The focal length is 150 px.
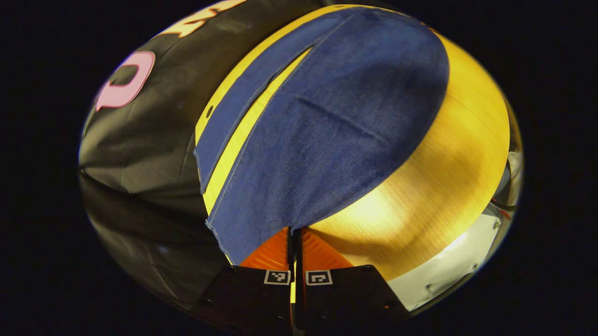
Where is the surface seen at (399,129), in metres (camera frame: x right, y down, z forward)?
(0.077, -0.037, 0.092)

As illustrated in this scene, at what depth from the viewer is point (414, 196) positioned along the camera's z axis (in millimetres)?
84

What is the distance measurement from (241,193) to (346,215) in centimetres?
15.1

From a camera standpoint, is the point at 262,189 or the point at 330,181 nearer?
the point at 330,181

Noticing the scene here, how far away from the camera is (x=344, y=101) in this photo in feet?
0.414

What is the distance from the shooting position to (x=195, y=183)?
715mm

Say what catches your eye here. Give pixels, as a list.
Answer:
- yellow wood-grain table (449,163)
- black cloth wall (149,140)

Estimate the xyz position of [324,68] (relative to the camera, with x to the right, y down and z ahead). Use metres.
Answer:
(0.033, -0.148, 0.147)

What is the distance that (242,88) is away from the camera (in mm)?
291

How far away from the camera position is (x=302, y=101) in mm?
159

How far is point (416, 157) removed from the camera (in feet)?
0.283

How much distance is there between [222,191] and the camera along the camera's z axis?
243 mm

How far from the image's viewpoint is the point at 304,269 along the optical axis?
0.230ft

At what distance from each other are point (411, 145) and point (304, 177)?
0.328ft

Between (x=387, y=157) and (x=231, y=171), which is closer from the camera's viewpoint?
(x=387, y=157)

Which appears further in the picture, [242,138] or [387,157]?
[242,138]

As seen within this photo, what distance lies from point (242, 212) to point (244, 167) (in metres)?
0.075

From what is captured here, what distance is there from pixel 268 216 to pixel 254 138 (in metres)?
0.123
